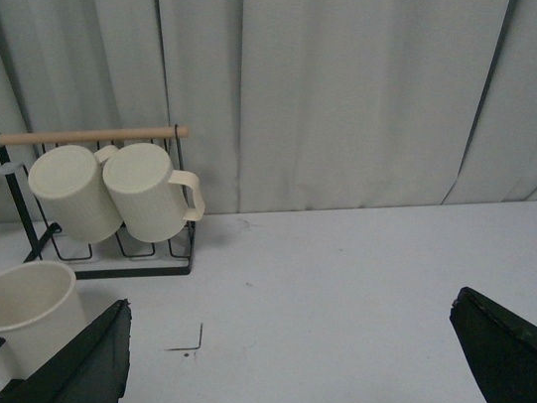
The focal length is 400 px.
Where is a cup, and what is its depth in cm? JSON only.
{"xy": [142, 181], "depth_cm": 42.1}
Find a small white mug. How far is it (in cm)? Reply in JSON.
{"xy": [30, 307], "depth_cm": 42.0}
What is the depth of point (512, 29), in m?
0.479
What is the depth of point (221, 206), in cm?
63.8
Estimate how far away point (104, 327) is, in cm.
8.6
